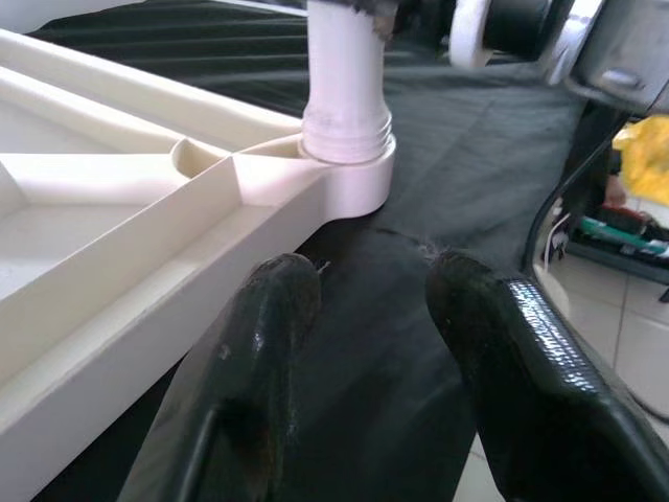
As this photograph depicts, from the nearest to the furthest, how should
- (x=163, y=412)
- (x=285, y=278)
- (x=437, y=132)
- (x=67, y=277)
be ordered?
(x=163, y=412), (x=285, y=278), (x=67, y=277), (x=437, y=132)

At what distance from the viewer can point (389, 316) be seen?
0.213m

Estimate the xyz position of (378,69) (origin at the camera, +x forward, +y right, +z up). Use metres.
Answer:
(0.222, 0.022, 0.095)

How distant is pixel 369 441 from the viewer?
0.167 m

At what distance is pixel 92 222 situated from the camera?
9.83 inches

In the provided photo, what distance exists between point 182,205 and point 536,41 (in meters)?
0.171

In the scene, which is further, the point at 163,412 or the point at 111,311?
the point at 111,311

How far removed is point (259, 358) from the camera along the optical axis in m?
0.062

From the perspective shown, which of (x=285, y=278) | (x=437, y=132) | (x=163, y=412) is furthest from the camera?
(x=437, y=132)

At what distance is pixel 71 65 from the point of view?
0.365 metres

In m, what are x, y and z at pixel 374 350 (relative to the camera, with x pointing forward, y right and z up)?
(0.197, 0.017, -0.047)

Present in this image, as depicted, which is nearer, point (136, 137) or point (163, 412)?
point (163, 412)

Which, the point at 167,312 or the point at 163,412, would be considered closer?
the point at 163,412

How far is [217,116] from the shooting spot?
30.6cm

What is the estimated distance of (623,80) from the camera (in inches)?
6.20

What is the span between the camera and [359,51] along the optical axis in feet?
0.685

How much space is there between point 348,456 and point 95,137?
11.40 inches

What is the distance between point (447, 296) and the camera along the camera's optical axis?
0.291 ft

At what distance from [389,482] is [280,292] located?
0.372 ft

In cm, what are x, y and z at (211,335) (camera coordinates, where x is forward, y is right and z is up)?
(6.8, -2.0, -1.4)

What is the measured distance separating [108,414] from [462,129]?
0.328 m

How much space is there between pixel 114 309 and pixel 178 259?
0.126ft

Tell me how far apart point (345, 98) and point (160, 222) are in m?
0.113
